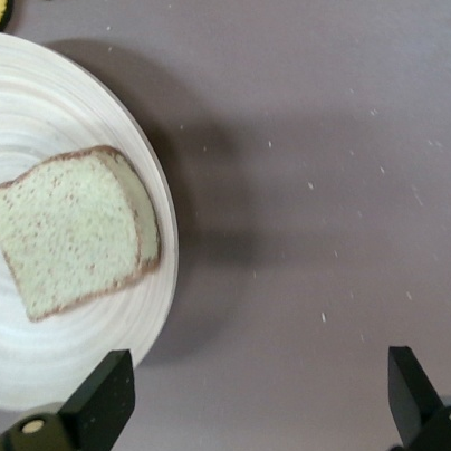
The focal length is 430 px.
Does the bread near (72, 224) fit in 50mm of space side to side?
No.
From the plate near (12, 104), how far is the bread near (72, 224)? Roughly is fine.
112mm.
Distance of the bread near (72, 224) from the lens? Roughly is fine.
317mm.
